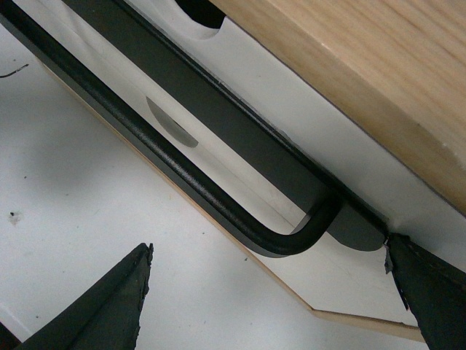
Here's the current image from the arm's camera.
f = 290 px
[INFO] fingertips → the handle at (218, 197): 22mm
